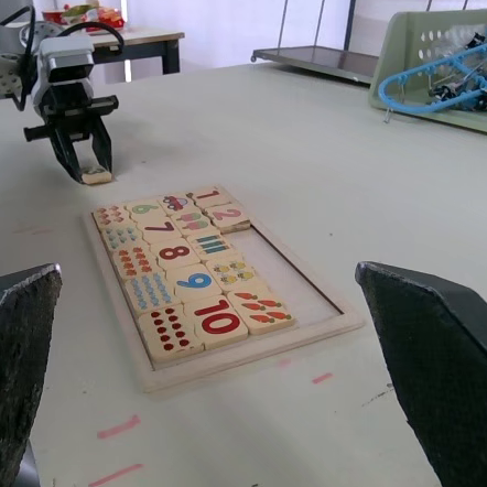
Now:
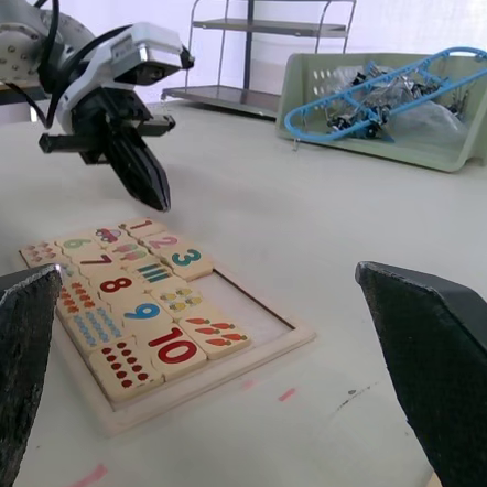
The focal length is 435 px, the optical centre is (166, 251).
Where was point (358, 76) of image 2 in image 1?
[476, 37]
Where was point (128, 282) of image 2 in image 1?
[186, 251]
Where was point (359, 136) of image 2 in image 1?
[466, 108]
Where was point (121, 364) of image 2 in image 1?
[167, 328]
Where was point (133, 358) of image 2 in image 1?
[178, 324]
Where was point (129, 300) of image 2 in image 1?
[184, 268]
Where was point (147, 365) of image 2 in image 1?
[190, 332]
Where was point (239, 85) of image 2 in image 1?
[339, 46]
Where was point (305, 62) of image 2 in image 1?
[411, 21]
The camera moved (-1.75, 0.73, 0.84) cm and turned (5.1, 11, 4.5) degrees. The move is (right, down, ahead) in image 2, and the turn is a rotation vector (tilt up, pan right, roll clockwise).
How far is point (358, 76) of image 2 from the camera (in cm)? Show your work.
Match in image 1: (476, 37)
Lens distortion: too large to triangulate
Depth by eye: about 65.3 cm
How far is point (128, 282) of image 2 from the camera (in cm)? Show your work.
Match in image 1: (186, 251)
Lens distortion: small
With the camera's turn undone = (186, 251) rotated by (-5.1, -11, -4.5) degrees = (103, 292)
Shift in x = 103 - 128 = -25 px
Pixels from centre = 103 - 166 = -63 px
Depth = (focal length * move right - pixels from centre * move ahead) / shift = (435 * (-1.75) - (-63) * 0.84) / (-25) = (-761.25 - (-52.92)) / (-25) = -708.33 / (-25) = 28.3 cm
